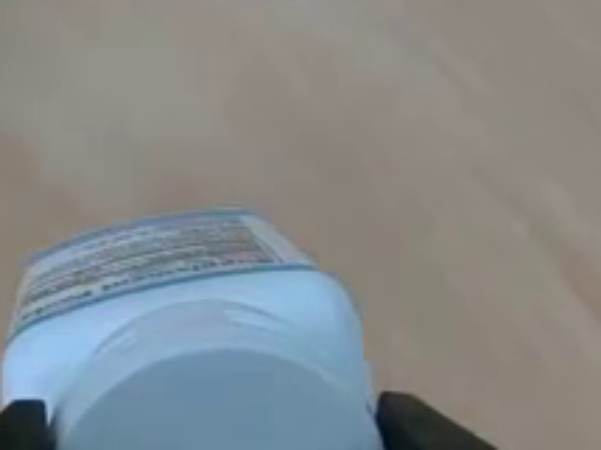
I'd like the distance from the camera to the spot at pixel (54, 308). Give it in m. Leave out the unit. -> 0.116
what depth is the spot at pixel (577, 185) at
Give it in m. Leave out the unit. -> 0.206
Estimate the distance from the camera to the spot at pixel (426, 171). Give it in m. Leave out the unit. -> 0.202
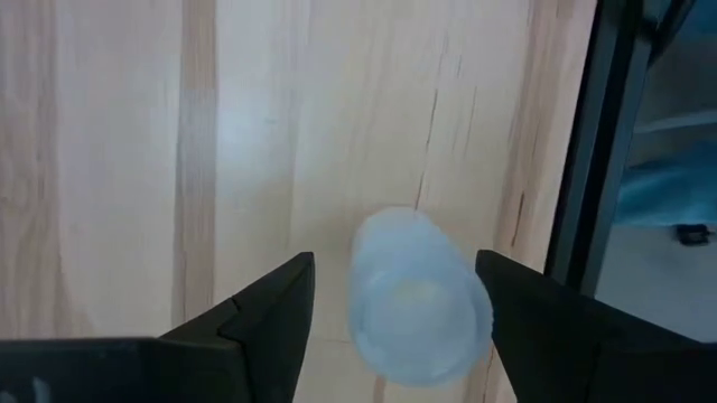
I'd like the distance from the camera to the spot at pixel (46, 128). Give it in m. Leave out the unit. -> 0.130
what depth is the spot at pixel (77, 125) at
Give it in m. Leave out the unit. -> 0.130
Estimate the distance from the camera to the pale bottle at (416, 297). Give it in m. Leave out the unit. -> 0.081
